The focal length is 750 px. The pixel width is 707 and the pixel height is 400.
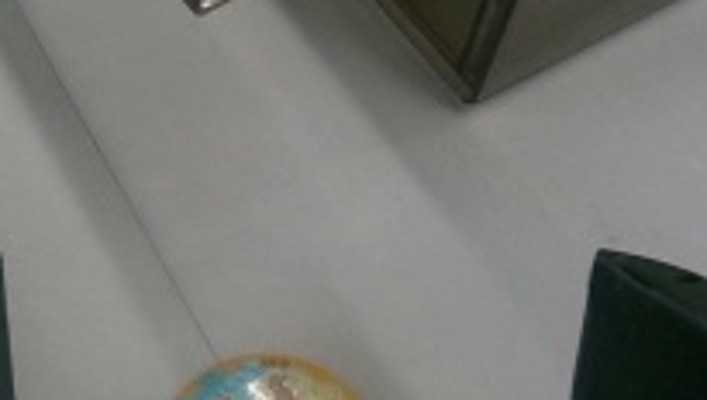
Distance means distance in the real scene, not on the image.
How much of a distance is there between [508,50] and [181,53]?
0.078 metres

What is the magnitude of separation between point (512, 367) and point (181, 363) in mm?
67

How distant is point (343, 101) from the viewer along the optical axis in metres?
0.185

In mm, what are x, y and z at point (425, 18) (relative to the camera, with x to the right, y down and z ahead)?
(16, -42, 183)

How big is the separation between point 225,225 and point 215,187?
10 millimetres

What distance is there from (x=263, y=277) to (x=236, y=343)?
1.6cm

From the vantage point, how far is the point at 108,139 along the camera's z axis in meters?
0.174

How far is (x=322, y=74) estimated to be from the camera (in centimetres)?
18.8

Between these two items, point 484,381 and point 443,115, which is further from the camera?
point 443,115

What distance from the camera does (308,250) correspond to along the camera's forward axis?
0.165m

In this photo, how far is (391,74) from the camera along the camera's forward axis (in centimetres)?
19.0

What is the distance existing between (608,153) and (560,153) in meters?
0.011

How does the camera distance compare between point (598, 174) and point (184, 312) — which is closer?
point (184, 312)

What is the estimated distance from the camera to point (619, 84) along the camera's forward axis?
0.193 metres

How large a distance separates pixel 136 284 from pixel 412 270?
0.196ft

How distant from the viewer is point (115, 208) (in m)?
0.166

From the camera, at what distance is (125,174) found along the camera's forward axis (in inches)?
6.71

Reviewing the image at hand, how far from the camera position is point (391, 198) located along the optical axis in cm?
17.3

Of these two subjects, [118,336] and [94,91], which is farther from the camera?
[94,91]

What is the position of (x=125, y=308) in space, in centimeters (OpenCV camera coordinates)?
(-4.9, 2.3, 15.5)

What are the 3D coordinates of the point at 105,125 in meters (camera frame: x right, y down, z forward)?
(-0.060, -0.018, 0.176)
